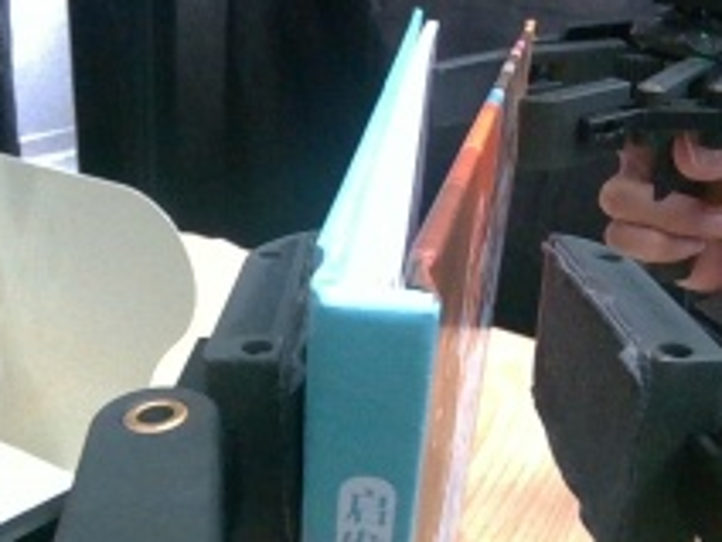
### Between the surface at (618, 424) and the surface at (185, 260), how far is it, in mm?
~257 millimeters

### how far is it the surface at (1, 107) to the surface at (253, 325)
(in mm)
~2497 millimeters

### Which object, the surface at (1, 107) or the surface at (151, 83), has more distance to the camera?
the surface at (1, 107)

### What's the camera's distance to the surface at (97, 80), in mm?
~1405 millimeters

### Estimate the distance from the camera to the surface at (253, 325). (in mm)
~79 millimeters

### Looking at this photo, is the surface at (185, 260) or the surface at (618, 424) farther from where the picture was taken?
the surface at (185, 260)

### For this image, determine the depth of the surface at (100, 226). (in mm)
~329 millimeters

